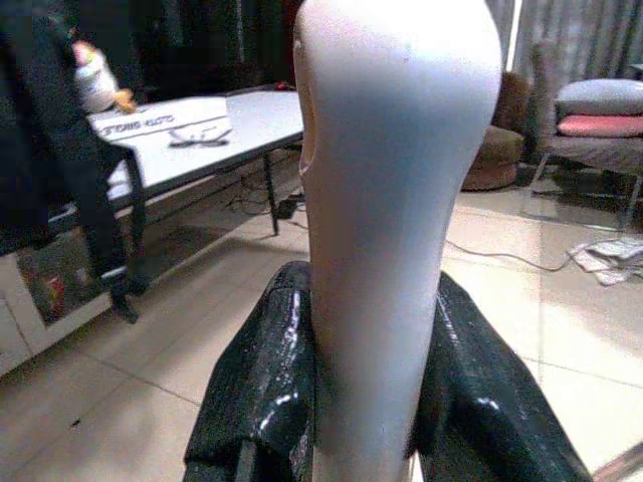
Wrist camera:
Which one is more distant from the lens: the white sheet at (162, 126) or the spot at (48, 41)?
Answer: The white sheet at (162, 126), I'd say.
How far back from the lens is the spot at (140, 131), in cm? No need to be exact.
Answer: 93 cm, roughly.
From this vantage point, how far off is the spot at (410, 413), in cm? No need to be exact.
Answer: Approximately 7 cm.
Between the spot at (478, 353) and the spot at (196, 135), how much farther out is the latter, in cm? No need to be exact.
Answer: The spot at (196, 135) sits 81 cm further back.
If I'm looking through this camera, how far away is the spot at (242, 352), in cm? No need to be exact.
Answer: I'd say 6 cm.
